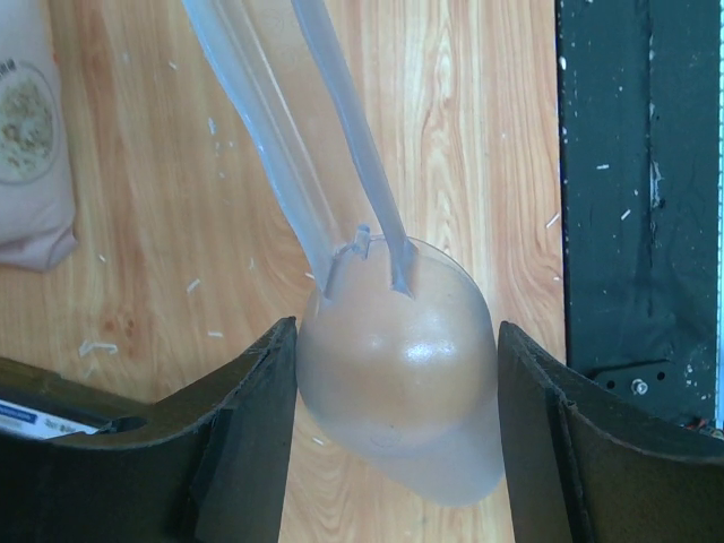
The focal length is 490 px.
The actual distance between pixel (x=6, y=146) and pixel (x=259, y=420) is close to 179 mm.
Between pixel (x=6, y=146) and pixel (x=657, y=104), the one that lies farther from the camera is pixel (x=657, y=104).
Measured from the camera, pixel (x=259, y=420) is 106 mm away.
In camera coordinates, pixel (x=213, y=329) has a depth of 294 mm.
Pixel (x=570, y=355) is at a depth of 325 mm.
Pixel (x=422, y=222) has a depth from the camera of 302 mm.
The estimated distance from pixel (x=657, y=104) to pixel (x=457, y=86) is 138 mm.
